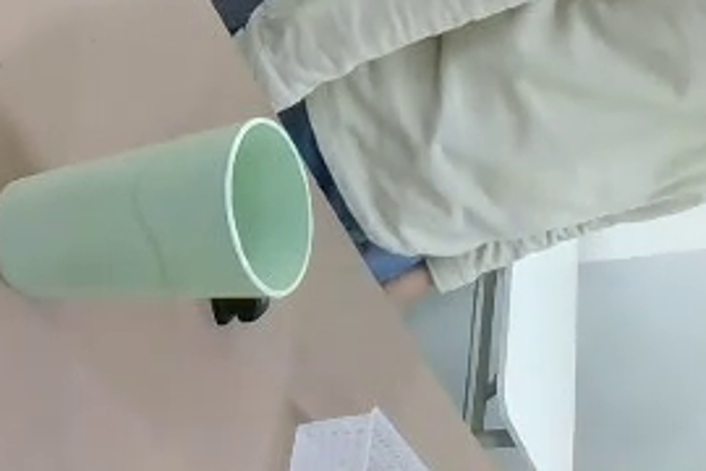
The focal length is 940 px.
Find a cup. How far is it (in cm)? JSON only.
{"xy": [205, 213], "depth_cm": 42.0}
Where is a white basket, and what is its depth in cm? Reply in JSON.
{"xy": [351, 461], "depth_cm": 76.8}
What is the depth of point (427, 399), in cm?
113.7
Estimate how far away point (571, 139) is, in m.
0.95
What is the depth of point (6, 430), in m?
0.47
